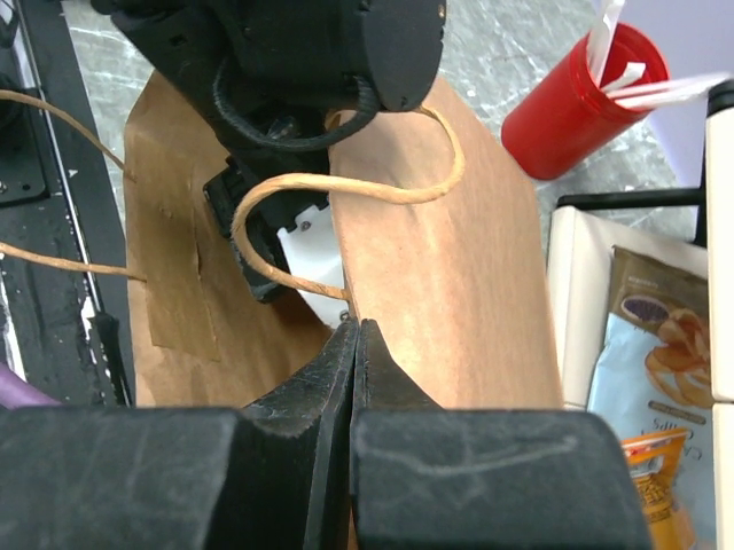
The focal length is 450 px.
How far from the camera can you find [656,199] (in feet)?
1.66

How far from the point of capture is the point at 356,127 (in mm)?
152

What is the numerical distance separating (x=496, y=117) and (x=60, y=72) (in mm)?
493

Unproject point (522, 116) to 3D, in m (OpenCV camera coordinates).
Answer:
(0.175, -0.186, 0.535)

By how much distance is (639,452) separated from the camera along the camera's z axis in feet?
1.37

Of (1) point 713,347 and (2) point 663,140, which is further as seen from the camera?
(2) point 663,140

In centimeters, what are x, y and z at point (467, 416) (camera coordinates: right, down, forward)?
(0.7, 1.1, 3.4)

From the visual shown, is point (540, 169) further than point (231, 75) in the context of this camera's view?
Yes

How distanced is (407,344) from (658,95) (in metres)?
0.43

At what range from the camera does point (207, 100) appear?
0.592ft

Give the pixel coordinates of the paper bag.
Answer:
(459, 264)

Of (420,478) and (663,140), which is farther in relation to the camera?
(663,140)

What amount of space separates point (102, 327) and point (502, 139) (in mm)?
495

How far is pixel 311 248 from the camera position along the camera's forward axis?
0.734 ft

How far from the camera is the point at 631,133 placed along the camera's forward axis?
0.64 metres

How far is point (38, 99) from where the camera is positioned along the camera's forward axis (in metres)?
0.44

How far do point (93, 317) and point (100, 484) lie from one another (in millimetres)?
443

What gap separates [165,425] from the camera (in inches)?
1.33
